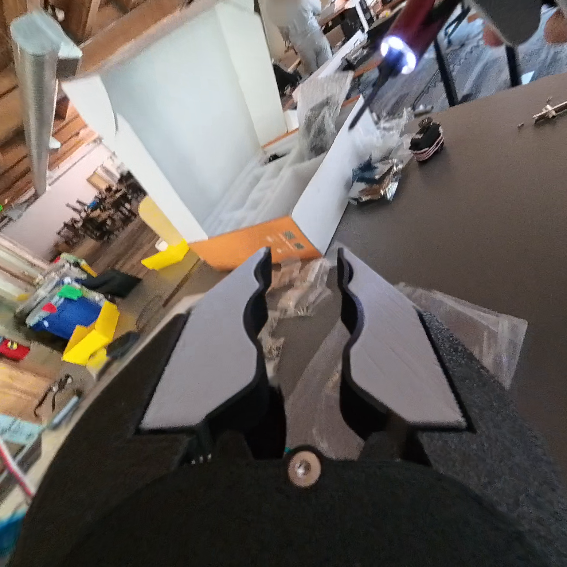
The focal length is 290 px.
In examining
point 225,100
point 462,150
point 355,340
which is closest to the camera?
point 355,340

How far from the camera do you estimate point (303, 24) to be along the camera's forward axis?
11.458ft

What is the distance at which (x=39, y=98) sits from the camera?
445.0cm

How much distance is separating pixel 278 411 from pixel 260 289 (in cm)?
24.6

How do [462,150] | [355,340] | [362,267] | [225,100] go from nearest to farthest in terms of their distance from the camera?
[355,340]
[362,267]
[462,150]
[225,100]

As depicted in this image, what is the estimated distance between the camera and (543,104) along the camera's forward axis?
1.135 ft

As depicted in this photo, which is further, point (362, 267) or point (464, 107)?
point (464, 107)

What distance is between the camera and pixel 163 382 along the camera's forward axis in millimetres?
74

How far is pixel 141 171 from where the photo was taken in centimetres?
44.2

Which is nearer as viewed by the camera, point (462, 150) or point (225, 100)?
point (462, 150)

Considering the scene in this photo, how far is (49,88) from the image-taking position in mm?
4269

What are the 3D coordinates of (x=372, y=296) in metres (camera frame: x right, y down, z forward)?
(0.031, 0.004, 0.098)

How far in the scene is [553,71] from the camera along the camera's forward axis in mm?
1774

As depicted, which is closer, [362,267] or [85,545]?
[85,545]

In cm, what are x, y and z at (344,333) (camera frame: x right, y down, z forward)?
(7.0, 5.5, 32.2)

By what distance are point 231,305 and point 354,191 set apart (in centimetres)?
40.8

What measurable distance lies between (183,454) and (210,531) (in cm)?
1.7

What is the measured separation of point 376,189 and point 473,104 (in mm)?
222

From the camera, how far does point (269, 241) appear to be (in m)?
0.46

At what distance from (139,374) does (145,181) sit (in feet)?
1.50

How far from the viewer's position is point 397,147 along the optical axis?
48.8cm

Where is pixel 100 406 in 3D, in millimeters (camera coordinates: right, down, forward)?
(-41, 27, 70)

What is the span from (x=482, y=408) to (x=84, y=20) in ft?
24.94
